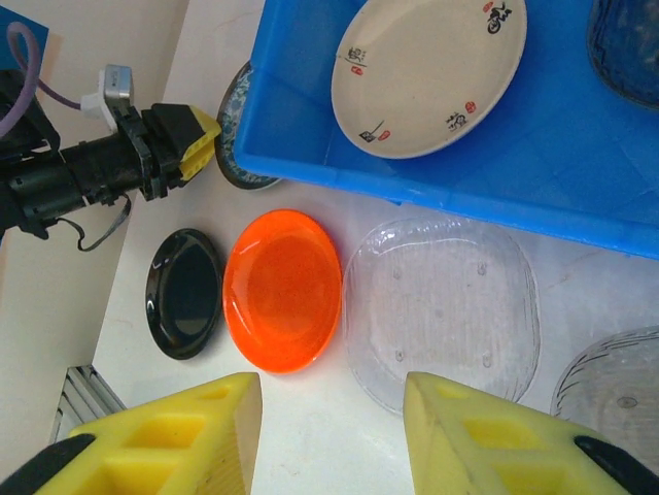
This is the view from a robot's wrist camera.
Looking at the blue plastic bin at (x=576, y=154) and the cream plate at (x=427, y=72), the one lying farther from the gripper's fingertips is the cream plate.
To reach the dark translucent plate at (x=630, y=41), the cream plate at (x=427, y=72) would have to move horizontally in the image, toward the right.
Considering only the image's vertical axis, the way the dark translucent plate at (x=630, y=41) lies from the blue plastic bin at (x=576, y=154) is up.
